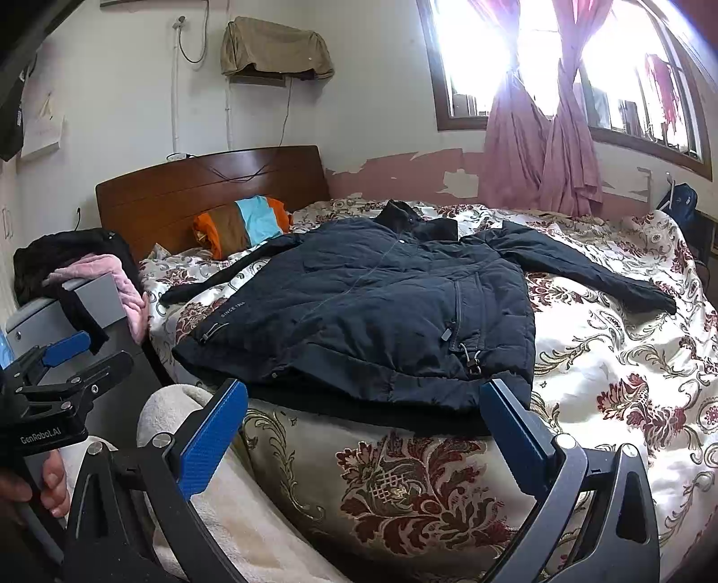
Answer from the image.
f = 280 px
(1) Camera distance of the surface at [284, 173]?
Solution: about 151.1 cm
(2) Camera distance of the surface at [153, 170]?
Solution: about 88.6 cm
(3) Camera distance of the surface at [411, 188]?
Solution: about 156.9 cm
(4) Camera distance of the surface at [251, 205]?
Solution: about 124.5 cm
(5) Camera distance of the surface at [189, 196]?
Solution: about 106.6 cm
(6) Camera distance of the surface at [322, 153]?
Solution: about 177.2 cm
